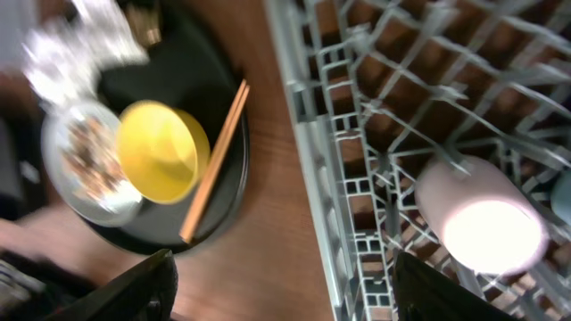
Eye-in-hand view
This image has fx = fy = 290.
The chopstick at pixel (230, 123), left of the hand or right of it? left
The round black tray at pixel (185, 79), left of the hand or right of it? left
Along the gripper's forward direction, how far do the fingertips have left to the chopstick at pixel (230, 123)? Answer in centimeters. 23.9 cm
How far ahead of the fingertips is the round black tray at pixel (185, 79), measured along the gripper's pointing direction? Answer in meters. 0.295 m
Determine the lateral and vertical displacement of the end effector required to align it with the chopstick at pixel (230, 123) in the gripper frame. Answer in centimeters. 6.0 cm left, 2.6 cm down
